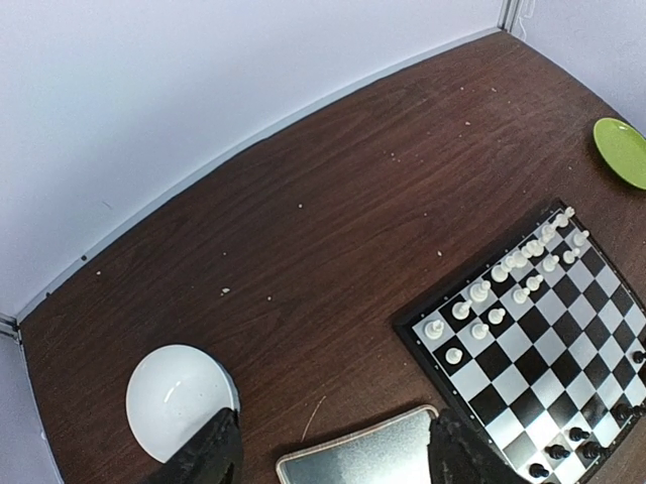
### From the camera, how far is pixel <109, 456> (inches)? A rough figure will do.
12 inches

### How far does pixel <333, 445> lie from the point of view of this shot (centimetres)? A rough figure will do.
29 centimetres

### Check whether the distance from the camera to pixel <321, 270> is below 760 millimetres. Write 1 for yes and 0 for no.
1

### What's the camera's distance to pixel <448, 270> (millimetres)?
370 millimetres

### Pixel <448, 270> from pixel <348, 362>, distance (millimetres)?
151 millimetres

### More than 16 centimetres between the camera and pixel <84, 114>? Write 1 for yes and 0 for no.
1

